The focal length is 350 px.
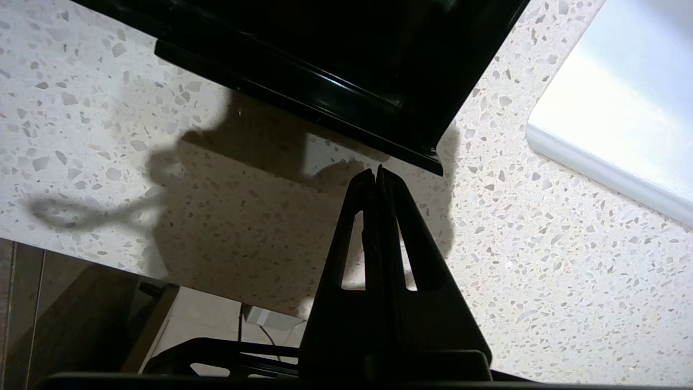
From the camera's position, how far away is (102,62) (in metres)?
0.124

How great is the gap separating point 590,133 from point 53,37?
0.211 m

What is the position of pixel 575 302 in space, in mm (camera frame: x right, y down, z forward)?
(130, 59, 200)

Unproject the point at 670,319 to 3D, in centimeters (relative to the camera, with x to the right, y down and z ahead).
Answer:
(19.6, 7.3, 21.3)

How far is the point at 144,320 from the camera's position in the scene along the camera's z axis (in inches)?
48.86

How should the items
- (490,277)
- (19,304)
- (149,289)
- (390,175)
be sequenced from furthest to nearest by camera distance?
1. (149,289)
2. (19,304)
3. (490,277)
4. (390,175)

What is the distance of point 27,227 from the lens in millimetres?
150

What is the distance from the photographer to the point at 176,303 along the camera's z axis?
4.042ft

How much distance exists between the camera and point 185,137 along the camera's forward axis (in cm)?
13.9

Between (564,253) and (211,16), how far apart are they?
0.637ft

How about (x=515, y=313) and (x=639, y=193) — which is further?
(x=515, y=313)

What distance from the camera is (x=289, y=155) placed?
146 millimetres

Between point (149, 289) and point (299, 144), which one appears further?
point (149, 289)

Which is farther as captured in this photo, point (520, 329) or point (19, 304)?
point (19, 304)

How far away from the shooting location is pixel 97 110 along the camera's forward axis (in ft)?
0.431

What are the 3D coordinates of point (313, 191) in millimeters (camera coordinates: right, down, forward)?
(-15, -3, 155)

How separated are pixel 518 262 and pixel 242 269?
14.1 centimetres

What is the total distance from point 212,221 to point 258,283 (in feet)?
0.130

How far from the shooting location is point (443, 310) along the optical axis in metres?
0.079

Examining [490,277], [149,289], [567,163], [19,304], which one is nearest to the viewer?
[567,163]

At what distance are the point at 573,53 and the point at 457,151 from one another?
2.23 inches

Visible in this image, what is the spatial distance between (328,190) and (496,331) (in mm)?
136

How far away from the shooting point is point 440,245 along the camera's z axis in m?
0.174
